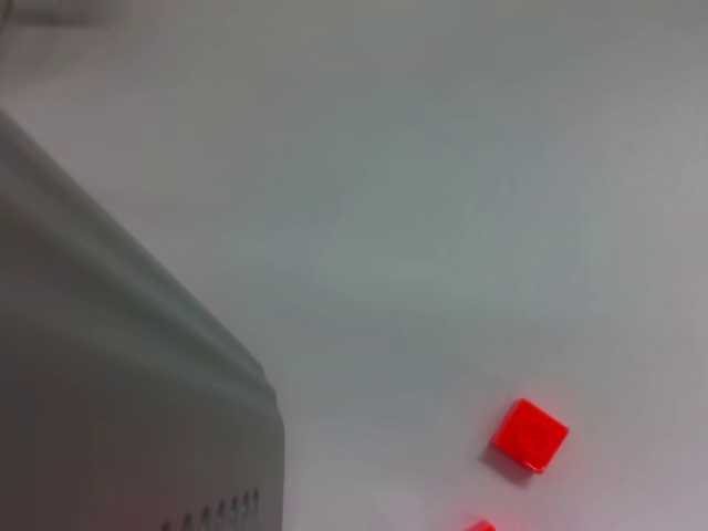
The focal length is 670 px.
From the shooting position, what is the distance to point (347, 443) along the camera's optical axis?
0.206 m

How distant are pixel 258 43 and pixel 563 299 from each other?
0.448 ft

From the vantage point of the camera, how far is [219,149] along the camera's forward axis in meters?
0.232

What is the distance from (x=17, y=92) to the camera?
0.243m

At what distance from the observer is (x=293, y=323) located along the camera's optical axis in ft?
0.708

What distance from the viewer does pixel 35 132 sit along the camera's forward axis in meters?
0.239

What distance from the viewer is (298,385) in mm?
211

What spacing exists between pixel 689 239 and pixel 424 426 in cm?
10.2

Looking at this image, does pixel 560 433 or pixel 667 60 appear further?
pixel 667 60

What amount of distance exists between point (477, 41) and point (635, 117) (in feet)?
0.192

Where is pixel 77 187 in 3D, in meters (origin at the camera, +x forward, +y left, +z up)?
(0.233, 0.092, 0.028)

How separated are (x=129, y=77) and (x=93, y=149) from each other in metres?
0.029

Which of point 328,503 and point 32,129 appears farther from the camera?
point 32,129

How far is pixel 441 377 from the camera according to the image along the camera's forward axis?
0.684 ft

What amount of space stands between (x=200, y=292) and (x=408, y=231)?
2.79 inches

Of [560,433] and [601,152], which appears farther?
[601,152]

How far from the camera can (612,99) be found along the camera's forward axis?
226mm

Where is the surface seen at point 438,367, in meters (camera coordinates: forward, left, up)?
(0.209, -0.029, -0.030)

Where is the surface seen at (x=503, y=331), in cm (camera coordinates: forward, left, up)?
(21.1, -4.9, -1.9)

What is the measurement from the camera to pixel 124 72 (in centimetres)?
24.1

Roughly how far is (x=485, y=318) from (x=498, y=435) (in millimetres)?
36
